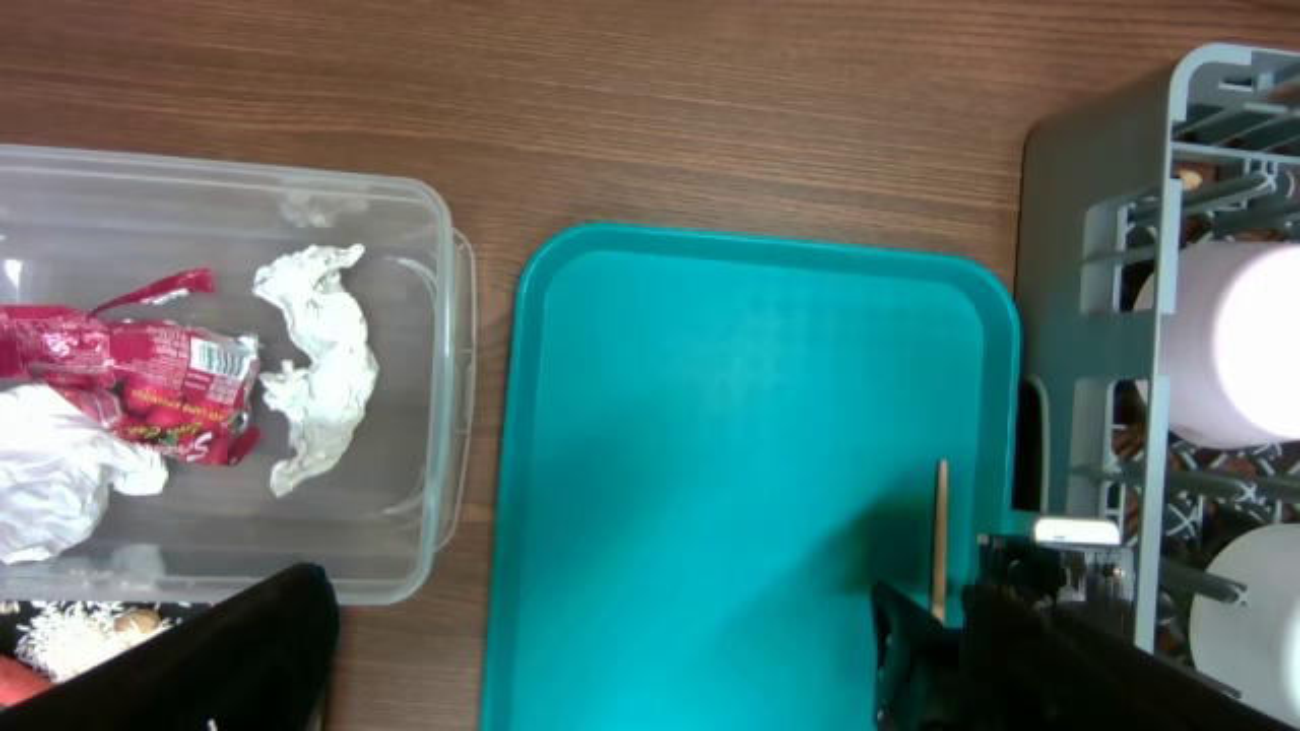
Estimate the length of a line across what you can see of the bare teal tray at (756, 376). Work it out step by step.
Actual size ~ 30.4 cm
Edge pixels: (502, 474), (1006, 510)
Size in the image = sqrt((1006 - 502)**2 + (510 - 474)**2) = 505 px
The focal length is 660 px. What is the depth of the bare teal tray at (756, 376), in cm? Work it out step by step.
Distance = focal length * actual size / size in the image = 660 * 30.4 / 505 = 39.7 cm
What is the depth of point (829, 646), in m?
0.399
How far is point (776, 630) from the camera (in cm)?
39.7
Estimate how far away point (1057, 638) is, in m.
0.075
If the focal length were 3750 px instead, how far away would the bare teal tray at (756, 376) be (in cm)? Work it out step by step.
Distance = focal length * actual size / size in the image = 3750 * 30.4 / 505 = 225.7 cm
